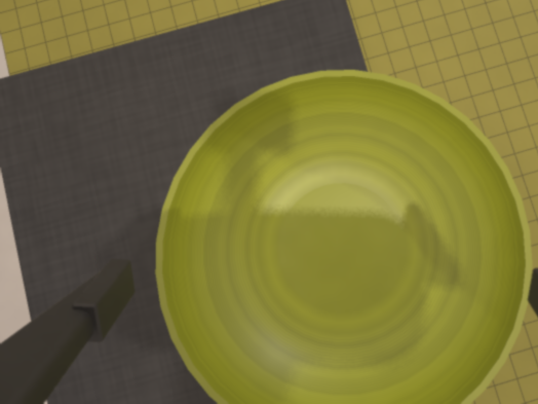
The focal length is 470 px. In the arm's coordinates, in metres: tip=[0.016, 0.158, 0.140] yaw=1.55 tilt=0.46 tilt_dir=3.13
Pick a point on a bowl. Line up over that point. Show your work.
Bowl: pixel (343, 248)
Going straight down, the gripper lands at: (332, 248)
Offset right in the image ≈ 0.006 m
Offset up in the image ≈ -0.001 m
Image right, in the arm's axes = (cos(yaw), sin(yaw)) = (cos(1.55), sin(1.55)) = (0.021, 1.000)
Image up, in the arm's axes = (-sin(yaw), cos(yaw)) = (-1.000, 0.021)
Move = offset right · image right + offset up · image up = 0.006 · (0.021, 1.000) + (-0.001) · (-1.000, 0.021) = (0.001, 0.006) m
Goal = tip + move = (0.016, 0.158) + (0.001, 0.006) = (0.017, 0.164) m
Distance to move = √(0.001² + 0.006²) = 0.006 m
Lined up before the move (within 0.02 m)? 0.006 < 0.02, so yes
